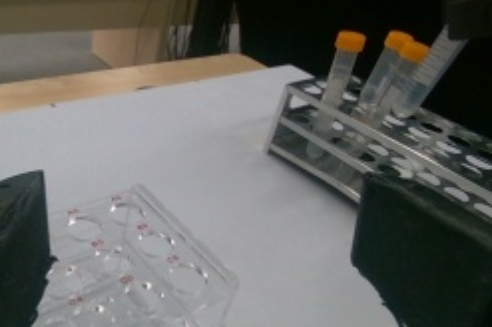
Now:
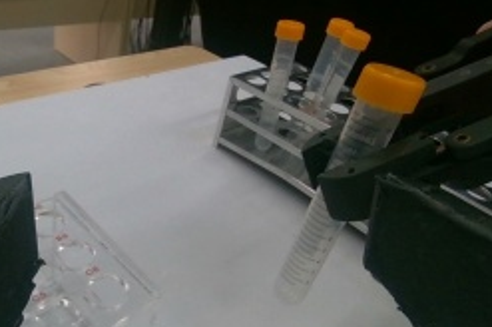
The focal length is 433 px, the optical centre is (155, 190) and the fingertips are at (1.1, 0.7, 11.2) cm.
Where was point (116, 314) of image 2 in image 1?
[196, 300]
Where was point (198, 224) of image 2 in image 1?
[252, 225]
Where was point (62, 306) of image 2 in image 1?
[146, 289]
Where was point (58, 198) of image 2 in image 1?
[136, 190]
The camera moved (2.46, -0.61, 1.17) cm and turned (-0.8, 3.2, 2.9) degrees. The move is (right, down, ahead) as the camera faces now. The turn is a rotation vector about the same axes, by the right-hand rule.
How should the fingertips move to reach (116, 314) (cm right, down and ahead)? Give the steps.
In image 1: (196, 300)
Lens distortion: small
With the camera's turn undone = (196, 300) rotated by (0.8, -3.2, -2.9) degrees = (177, 292)
Shift in x = 177 - 116 = 61 px
Pixels from centre = 177 - 155 = 22 px
Depth = (focal length * move right - pixels from centre * move ahead) / shift = (433 * 2.46 - 22 * 1.17) / 61 = (1065.18 - 25.74) / 61 = 1039.44 / 61 = 17.0 cm
Right of the camera = (x - centre x) * depth / focal length = (116 - 155) * 17.0 / 433 = -1.5 cm
Down from the camera = (y - centre y) * depth / focal length = (314 - 190) * 17.0 / 433 = 4.9 cm
Offset = (right, down, depth) - fingertips = (-1.5, 4.9, 17.0) - (1.1, 0.7, 11.2) = (-2.6, 4.2, 5.8) cm
Would closing now pinch that exact spot? no
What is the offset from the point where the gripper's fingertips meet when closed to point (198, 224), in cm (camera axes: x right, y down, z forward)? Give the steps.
In image 1: (252, 225)
Lens distortion: small
With the camera's turn undone = (252, 225) rotated by (0.8, -3.2, -2.9) degrees = (228, 214)
Shift in x = 228 - 198 = 30 px
Pixels from centre = 228 - 155 = 73 px
Depth = (focal length * move right - pixels from centre * move ahead) / shift = (433 * 2.46 - 73 * 1.17) / 30 = (1065.18 - 85.41) / 30 = 979.77 / 30 = 32.7 cm
Right of the camera = (x - centre x) * depth / focal length = (198 - 155) * 32.7 / 433 = 3.2 cm
Down from the camera = (y - centre y) * depth / focal length = (224 - 190) * 32.7 / 433 = 2.6 cm
Offset = (right, down, depth) - fingertips = (3.2, 2.6, 32.7) - (1.1, 0.7, 11.2) = (2.1, 1.9, 21.5) cm
Would closing now pinch that exact spot? no
